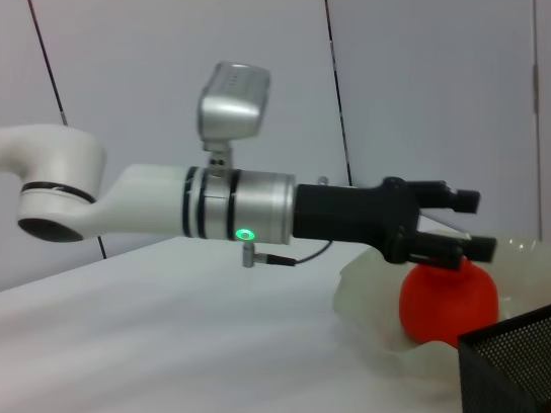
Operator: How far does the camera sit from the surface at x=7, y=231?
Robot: 32.0 inches
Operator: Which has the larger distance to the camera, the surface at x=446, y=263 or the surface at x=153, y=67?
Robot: The surface at x=153, y=67
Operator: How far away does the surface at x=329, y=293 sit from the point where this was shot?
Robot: 26.6 inches
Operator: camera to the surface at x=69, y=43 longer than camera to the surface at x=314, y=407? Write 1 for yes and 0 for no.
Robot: 1
